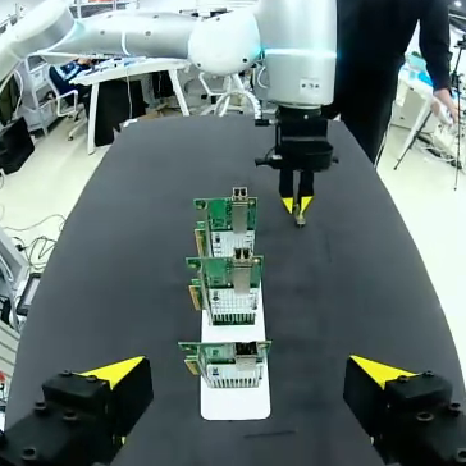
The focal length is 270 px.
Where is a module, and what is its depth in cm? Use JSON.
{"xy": [225, 227], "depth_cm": 29.3}
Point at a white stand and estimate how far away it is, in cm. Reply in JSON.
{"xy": [223, 403], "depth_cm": 28.1}
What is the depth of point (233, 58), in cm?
24.1
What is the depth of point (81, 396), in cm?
6.4
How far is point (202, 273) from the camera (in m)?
0.233
